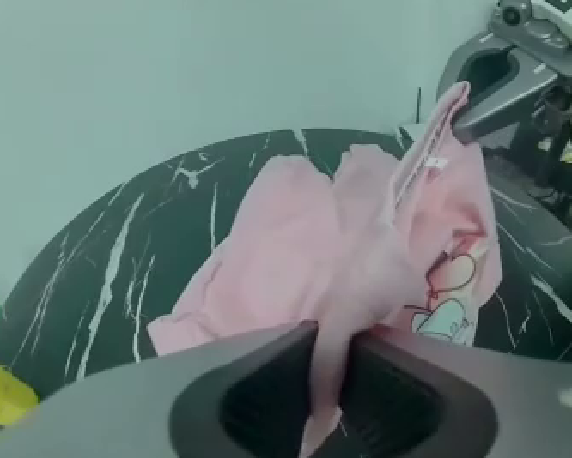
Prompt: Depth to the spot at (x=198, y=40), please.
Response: about 0.574m

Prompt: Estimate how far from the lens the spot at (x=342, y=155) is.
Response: about 0.411m

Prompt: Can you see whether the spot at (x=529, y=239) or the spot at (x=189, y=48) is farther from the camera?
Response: the spot at (x=189, y=48)

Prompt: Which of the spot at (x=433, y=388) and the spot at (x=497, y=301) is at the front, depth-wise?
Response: the spot at (x=433, y=388)

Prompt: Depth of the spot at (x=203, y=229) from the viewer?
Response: about 0.344m

